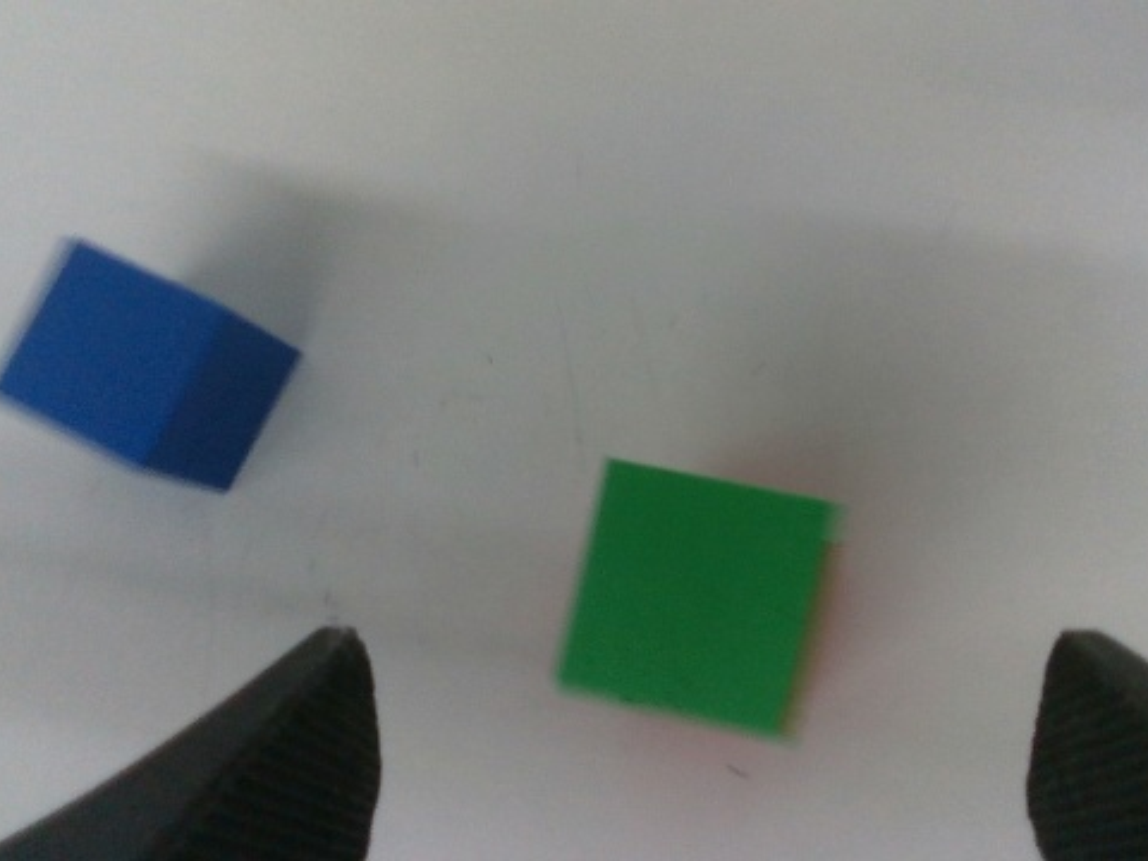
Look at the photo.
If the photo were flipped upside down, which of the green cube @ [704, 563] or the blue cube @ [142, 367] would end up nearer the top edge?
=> the green cube
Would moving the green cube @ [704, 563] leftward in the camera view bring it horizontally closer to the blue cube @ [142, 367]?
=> yes
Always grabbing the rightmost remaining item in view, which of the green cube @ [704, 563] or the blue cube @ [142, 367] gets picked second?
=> the blue cube
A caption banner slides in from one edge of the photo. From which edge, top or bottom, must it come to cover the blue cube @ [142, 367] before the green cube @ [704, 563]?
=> top
